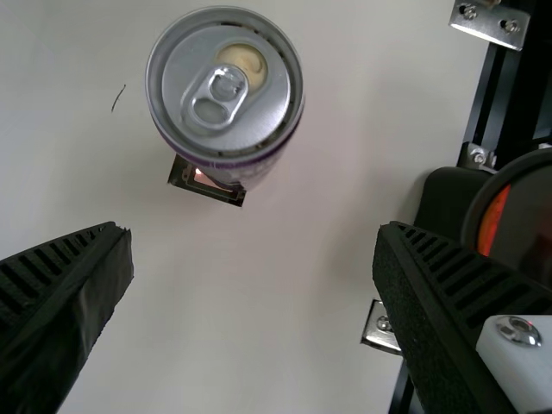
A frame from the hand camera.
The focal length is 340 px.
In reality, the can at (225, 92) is 6 cm wide.
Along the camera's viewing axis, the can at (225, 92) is 12 cm out.
